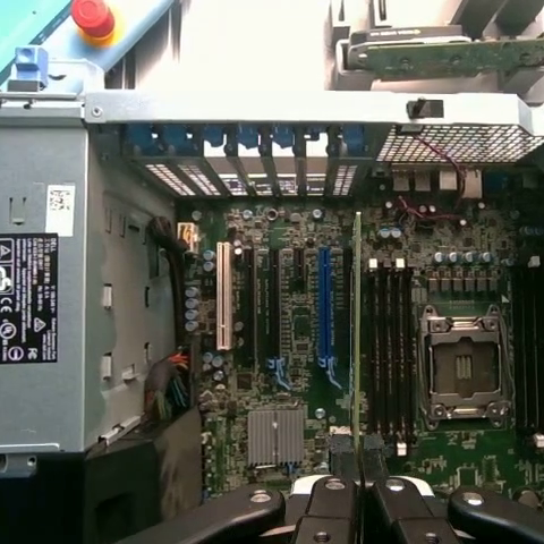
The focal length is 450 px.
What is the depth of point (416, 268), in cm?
37.9
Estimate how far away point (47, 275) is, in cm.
22.0
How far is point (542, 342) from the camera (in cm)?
37.9
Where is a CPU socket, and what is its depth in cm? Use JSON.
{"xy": [462, 354], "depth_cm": 37.5}
